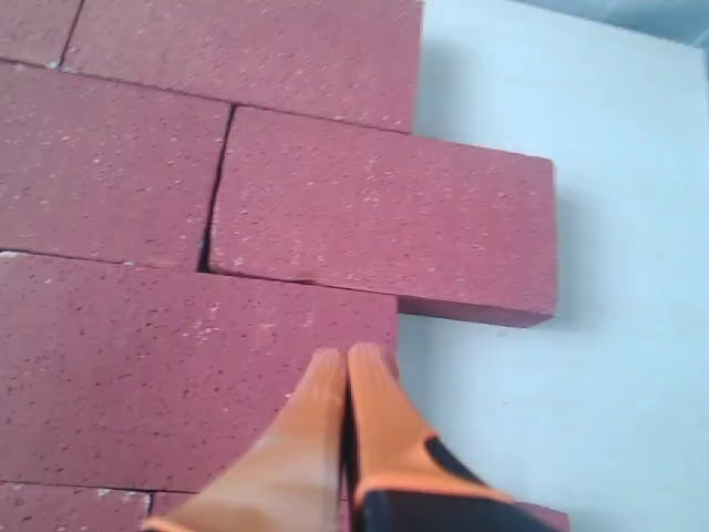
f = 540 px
Q1. Is point (x=659, y=292) or is point (x=123, y=347) the farther one from the camera?
A1. point (x=659, y=292)

Q2. Kindly provide the distance between point (x=266, y=447) and point (x=648, y=18).
A2. 605 millimetres

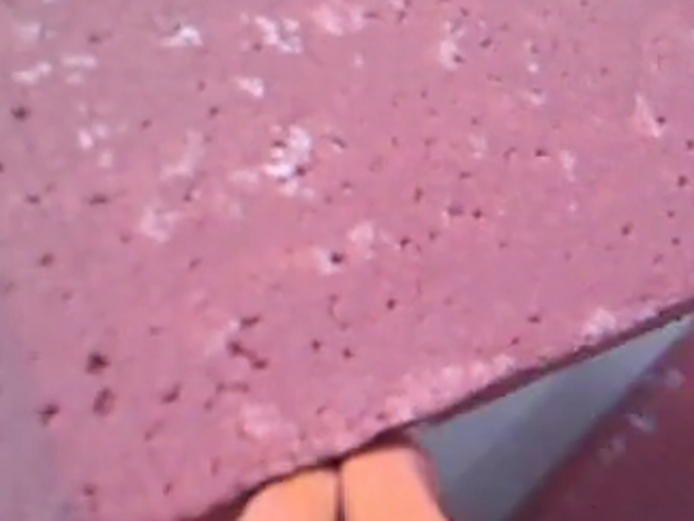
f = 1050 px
Q3. Is point (x=564, y=35) or is point (x=127, y=33) the farther one from the camera?
A3. point (x=564, y=35)

Q4. Kindly provide the distance between point (x=468, y=224) and point (x=146, y=354).
A4. 40 millimetres

